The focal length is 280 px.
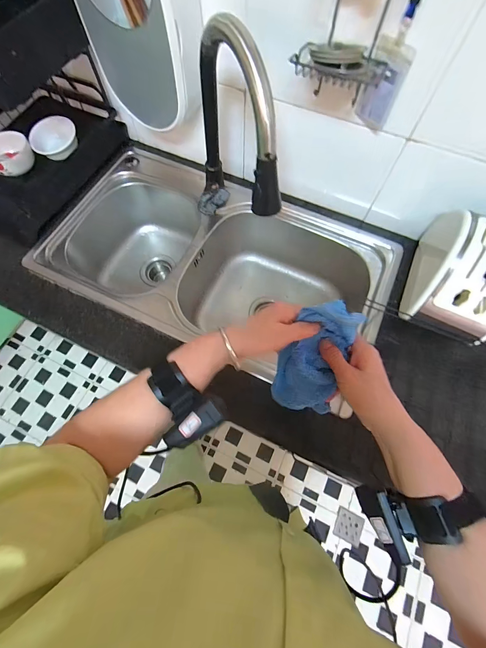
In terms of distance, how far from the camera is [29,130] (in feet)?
2.272

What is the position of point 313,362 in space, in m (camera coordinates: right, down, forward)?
(0.084, 0.046, 0.341)

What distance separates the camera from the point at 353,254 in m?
0.698

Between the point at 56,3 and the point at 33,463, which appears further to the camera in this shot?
the point at 56,3

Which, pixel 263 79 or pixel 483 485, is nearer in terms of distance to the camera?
pixel 263 79

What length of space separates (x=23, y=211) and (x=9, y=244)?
87 mm

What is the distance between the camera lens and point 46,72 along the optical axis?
580mm

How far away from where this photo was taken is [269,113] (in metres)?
0.381

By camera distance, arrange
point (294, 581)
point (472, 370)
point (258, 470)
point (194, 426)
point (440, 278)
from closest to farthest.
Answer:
point (294, 581) → point (194, 426) → point (440, 278) → point (472, 370) → point (258, 470)

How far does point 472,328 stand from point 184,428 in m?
0.545

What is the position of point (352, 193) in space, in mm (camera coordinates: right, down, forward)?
(267, -318, 692)

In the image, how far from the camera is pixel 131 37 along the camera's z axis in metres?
0.524

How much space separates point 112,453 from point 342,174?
0.737m

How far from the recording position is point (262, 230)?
789 millimetres

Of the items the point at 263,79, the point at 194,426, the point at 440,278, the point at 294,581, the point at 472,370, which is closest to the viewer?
the point at 294,581

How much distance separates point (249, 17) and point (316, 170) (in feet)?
1.065

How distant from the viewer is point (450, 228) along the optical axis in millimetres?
590

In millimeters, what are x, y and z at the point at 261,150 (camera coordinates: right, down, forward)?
(27, -252, 412)

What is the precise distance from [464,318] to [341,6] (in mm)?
532

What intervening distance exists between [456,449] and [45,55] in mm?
1104

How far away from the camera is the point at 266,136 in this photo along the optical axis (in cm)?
39.7

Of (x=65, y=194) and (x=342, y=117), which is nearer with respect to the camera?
(x=342, y=117)

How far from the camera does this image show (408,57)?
0.417 metres
